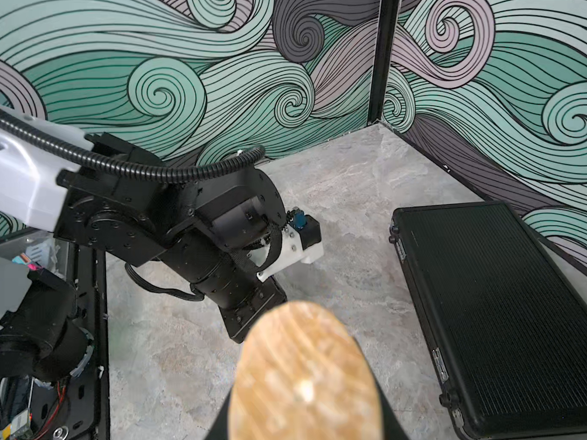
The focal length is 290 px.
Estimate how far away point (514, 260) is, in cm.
44.5
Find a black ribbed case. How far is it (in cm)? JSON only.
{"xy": [506, 313], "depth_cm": 38.6}
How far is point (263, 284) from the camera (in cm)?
32.6
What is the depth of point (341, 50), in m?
0.72
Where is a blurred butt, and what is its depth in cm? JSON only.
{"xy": [304, 379], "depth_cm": 7.1}
